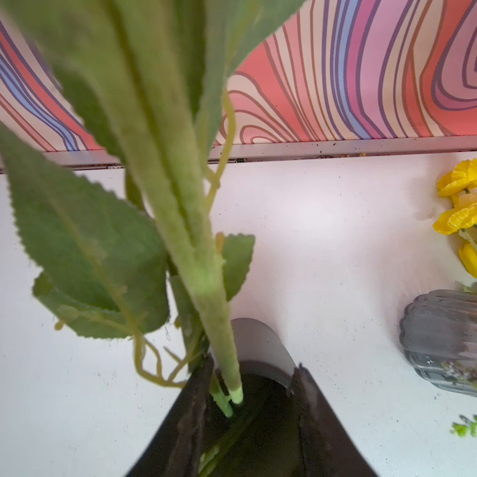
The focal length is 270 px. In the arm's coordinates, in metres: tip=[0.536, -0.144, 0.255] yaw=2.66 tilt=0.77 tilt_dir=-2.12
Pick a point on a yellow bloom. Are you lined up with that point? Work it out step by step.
Yellow bloom: pixel (463, 177)
Going straight down, the gripper lands at: (236, 341)
Offset right in the picture ≈ 0.294 m
Offset up in the picture ≈ 0.187 m
Picture right, in the arm's axes = (cos(yaw), sin(yaw)) = (cos(2.66), sin(2.66)) = (-0.886, 0.463)
Picture up, in the arm's axes = (-sin(yaw), cos(yaw)) = (-0.463, -0.886)
Move = offset right × picture right + offset up × picture up = 0.294 × (-0.886, 0.463) + 0.187 × (-0.463, -0.886) = (-0.347, -0.030) m
Goal = tip + move = (0.536, -0.144) + (-0.347, -0.030) = (0.189, -0.174) m
Length of the move = √((-0.347)² + (-0.030)²) = 0.348 m
Lined up (within 0.02 m)? 0.348 ≥ 0.02, so no
